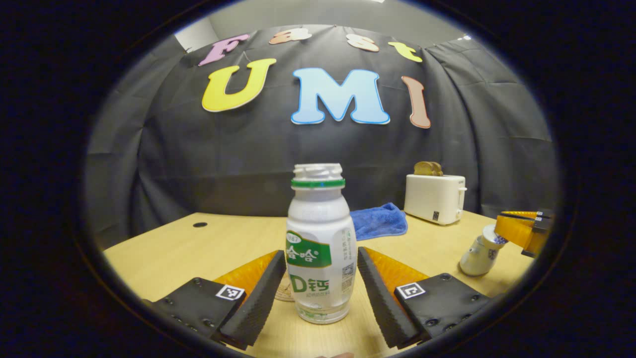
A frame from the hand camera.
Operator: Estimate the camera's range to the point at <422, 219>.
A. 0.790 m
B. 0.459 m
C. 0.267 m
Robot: B
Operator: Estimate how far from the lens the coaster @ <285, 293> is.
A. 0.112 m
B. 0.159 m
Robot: B
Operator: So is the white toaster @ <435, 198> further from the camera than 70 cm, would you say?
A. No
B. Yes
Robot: A
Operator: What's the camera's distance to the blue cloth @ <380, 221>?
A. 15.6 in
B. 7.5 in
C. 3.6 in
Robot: A
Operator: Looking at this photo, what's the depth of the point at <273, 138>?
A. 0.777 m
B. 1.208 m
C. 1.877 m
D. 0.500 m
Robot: D
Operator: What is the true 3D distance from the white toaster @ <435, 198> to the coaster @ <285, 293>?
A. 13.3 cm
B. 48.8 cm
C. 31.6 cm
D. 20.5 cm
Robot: B
